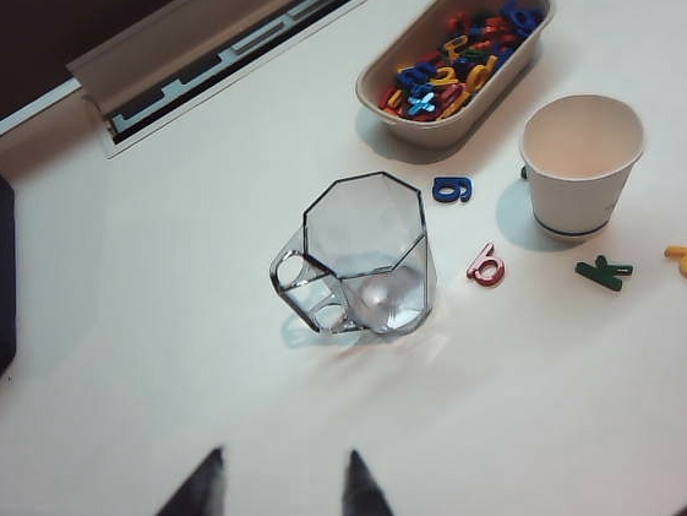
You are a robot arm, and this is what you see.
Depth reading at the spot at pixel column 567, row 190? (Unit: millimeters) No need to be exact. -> 348 millimetres
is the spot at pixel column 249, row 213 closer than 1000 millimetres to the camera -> yes
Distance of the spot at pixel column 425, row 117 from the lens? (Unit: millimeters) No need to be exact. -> 491 millimetres
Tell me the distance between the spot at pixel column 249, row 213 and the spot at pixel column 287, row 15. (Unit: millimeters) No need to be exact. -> 290 millimetres
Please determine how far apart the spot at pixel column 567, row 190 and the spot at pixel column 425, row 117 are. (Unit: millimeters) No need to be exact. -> 179 millimetres
